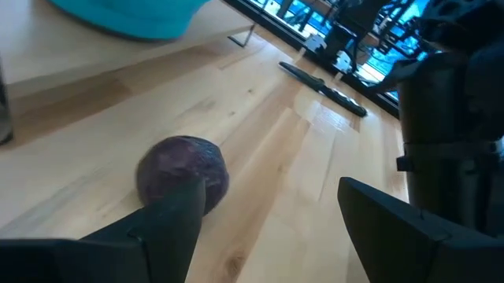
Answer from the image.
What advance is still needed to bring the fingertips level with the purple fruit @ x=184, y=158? Still 0.054 m.
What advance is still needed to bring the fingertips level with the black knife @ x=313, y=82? Still 0.414 m.
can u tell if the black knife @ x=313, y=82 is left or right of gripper I'm going with right.
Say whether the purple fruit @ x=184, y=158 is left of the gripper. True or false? true
